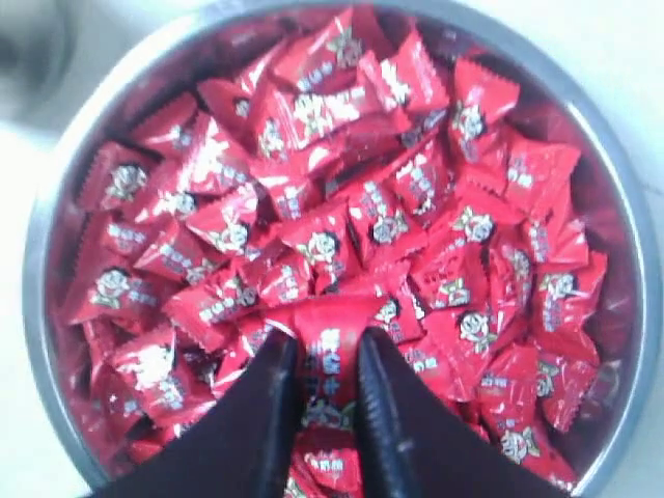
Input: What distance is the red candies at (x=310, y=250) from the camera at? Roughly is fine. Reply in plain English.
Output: Around 0.20 m.
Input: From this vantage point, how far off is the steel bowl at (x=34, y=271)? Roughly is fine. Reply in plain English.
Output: Maybe 0.19 m.
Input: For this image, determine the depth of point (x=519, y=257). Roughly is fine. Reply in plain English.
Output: Its depth is about 0.20 m.
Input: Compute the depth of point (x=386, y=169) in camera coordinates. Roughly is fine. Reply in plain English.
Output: Looks like 0.20 m.
